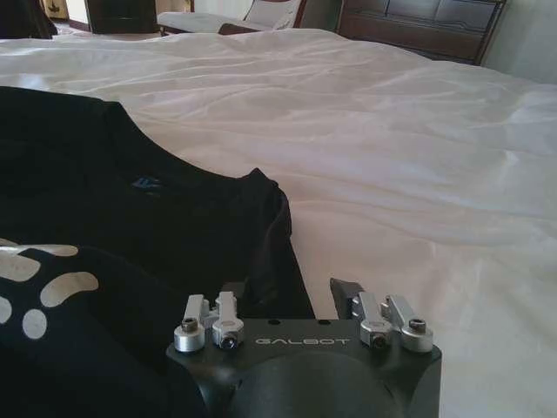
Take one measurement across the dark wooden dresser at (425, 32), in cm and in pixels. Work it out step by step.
Actual span ≈ 107.9 cm
Edge pixels: (340, 32), (492, 32)
Span in the image = 492 - 340 = 152 px
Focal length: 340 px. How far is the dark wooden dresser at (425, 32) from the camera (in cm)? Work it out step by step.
Distance = focal length × actual span / span in the image = 340 × 107.9 / 152 = 241.4 cm
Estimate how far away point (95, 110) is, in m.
0.34
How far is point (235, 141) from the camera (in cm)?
41.4
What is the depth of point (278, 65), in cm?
78.5
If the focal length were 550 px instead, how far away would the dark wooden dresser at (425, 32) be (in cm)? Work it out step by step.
Distance = focal length × actual span / span in the image = 550 × 107.9 / 152 = 390.4 cm
